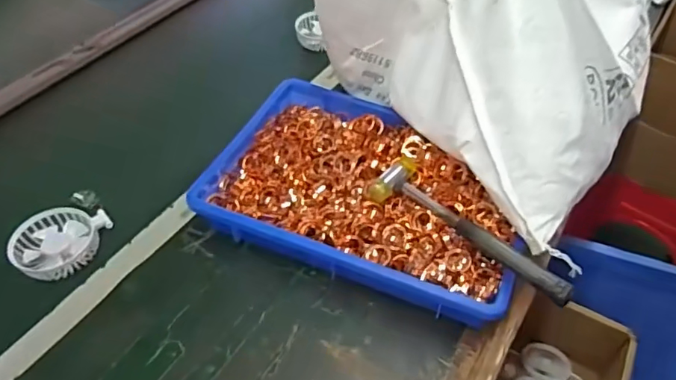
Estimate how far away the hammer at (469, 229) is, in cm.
53.1
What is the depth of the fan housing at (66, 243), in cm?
60.3
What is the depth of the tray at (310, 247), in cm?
61.3
